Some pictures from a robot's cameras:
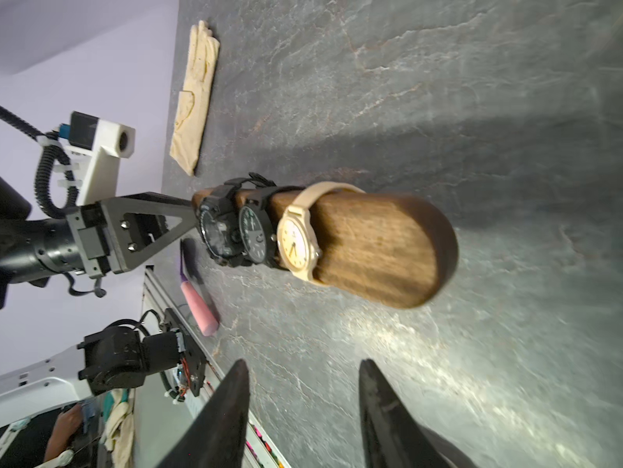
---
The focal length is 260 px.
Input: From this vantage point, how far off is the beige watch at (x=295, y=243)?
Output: 5.7 in.
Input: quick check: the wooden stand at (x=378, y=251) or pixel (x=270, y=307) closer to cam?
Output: The wooden stand at (x=378, y=251).
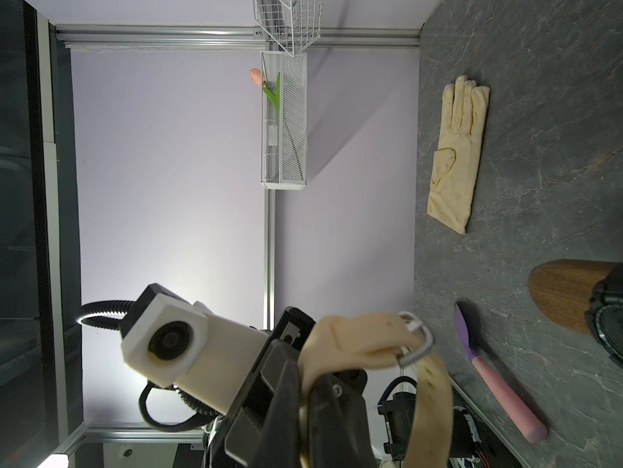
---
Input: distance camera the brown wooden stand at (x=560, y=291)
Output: 8.4 in.
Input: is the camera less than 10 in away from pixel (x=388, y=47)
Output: No.
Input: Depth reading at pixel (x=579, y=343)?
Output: 11.2 in.
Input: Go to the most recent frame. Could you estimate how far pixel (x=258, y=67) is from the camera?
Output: 27.2 in.
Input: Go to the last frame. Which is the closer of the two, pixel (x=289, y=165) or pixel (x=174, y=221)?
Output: Pixel (x=289, y=165).
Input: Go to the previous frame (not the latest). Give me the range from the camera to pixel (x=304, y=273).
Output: 5.8 in.
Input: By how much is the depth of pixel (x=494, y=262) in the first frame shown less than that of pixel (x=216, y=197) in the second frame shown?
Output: 21.2 in.
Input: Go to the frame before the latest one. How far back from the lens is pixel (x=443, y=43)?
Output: 7.3 in.
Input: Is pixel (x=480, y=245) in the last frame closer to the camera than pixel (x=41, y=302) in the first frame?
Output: Yes.
